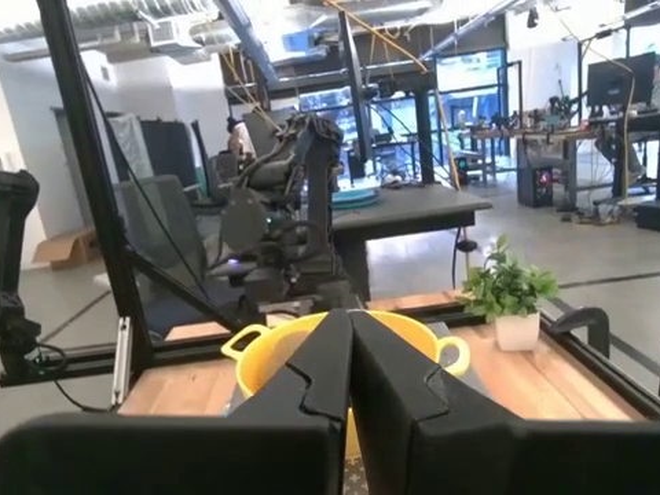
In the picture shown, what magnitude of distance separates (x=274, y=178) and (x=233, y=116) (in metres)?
5.250

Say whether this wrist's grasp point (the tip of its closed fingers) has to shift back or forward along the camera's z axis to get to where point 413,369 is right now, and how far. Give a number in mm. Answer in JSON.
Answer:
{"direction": "back", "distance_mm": 35}

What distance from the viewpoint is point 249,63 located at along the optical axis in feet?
17.402

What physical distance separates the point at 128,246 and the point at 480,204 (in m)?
0.860

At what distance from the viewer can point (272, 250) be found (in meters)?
0.607

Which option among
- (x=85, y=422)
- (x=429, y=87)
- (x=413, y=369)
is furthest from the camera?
(x=429, y=87)

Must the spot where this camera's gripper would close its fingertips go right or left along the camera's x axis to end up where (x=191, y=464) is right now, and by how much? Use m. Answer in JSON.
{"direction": "left", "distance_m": 0.017}

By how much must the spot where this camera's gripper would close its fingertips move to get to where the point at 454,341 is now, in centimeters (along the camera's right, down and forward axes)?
(8.2, 4.8, 21.1)

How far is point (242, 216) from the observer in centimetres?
56.1

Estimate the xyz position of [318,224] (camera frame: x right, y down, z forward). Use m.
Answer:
(-0.023, -0.041, 0.818)

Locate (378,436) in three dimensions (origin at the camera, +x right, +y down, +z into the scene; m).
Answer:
(0.008, 0.032, 0.076)

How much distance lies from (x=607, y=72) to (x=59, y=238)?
5813 mm

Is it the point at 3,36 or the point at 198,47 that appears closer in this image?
the point at 3,36

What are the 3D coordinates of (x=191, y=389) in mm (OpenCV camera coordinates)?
(-233, 239, 737)

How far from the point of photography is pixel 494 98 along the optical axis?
5313mm

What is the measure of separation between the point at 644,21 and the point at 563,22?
80.8 cm

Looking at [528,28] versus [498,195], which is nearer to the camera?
[528,28]

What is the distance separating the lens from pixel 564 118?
4771 millimetres

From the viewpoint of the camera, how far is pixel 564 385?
62.9cm

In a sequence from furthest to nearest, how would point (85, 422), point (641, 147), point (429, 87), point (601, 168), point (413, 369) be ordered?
point (601, 168) → point (641, 147) → point (429, 87) → point (413, 369) → point (85, 422)

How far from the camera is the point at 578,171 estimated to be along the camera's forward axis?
4.655 metres

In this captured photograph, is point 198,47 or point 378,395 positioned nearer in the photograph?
point 378,395

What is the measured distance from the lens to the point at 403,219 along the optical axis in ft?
3.821

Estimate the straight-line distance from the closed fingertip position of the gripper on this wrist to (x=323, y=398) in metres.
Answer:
0.046

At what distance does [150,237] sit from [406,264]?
224.5 centimetres

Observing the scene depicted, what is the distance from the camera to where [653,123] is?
3.723 meters

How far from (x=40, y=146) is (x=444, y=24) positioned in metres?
4.949
